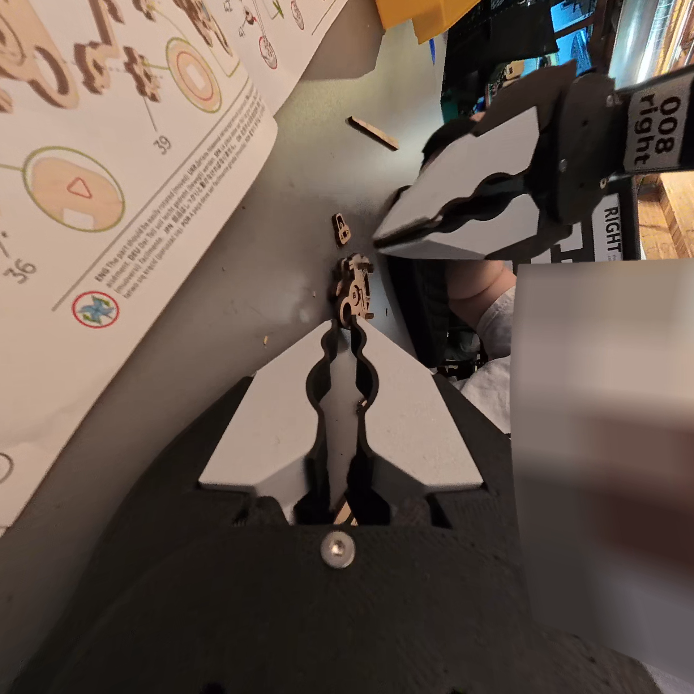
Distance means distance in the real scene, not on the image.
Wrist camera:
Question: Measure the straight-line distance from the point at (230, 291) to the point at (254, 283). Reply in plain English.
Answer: It comes to 13 mm.

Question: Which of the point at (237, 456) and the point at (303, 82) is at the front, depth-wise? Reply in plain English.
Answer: The point at (237, 456) sits closer.

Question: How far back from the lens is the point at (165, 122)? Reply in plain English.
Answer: The point at (165, 122) sits about 70 mm away.

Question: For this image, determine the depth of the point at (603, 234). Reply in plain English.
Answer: 607 mm from the camera.

